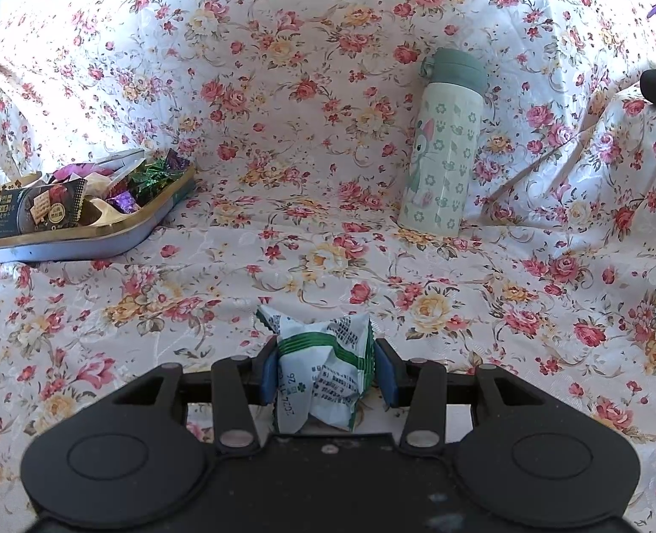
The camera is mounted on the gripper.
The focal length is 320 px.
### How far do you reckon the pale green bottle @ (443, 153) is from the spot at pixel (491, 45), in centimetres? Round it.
approx. 13cm

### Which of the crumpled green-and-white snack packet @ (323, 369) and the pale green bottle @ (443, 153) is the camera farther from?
the pale green bottle

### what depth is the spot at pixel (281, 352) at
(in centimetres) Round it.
approx. 11cm

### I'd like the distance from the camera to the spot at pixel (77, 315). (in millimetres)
approx. 166mm

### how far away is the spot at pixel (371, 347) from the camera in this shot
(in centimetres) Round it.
approx. 12cm

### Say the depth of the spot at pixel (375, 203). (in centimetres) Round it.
approx. 35cm

